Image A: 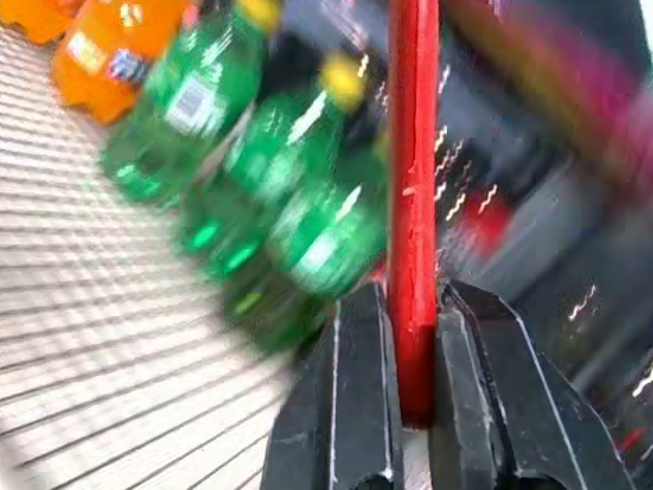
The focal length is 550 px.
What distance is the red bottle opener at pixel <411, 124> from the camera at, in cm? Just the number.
8.4

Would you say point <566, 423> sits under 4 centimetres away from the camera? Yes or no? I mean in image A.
no

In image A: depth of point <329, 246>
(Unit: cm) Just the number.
31.0

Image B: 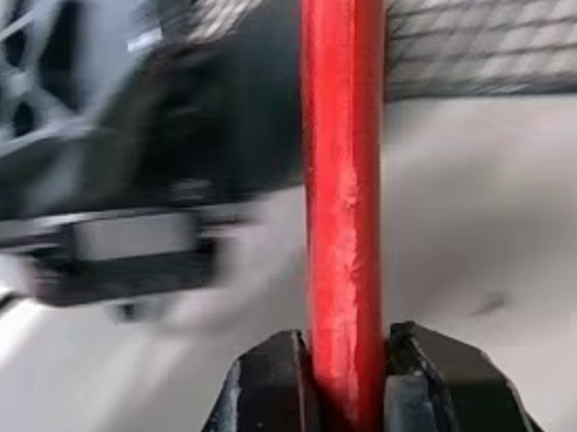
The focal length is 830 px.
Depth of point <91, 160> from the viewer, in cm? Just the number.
13.3

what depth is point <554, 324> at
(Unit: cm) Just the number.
19.3

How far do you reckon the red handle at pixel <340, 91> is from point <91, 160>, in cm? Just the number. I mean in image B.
6.6

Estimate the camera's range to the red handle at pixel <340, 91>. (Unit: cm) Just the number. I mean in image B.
7.8

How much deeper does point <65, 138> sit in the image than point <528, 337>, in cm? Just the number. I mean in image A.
32.2

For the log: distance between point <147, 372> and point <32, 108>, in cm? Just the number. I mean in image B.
15.8

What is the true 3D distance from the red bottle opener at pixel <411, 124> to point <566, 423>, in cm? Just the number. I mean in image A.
4.7

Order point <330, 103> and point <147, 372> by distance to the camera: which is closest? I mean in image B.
point <330, 103>

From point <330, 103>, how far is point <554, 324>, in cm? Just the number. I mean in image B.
13.3

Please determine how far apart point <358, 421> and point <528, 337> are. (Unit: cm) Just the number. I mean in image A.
2.7

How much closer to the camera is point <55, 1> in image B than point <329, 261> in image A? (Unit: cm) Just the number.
16.5

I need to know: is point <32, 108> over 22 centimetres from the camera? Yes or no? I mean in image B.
no

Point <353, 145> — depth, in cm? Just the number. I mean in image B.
7.8

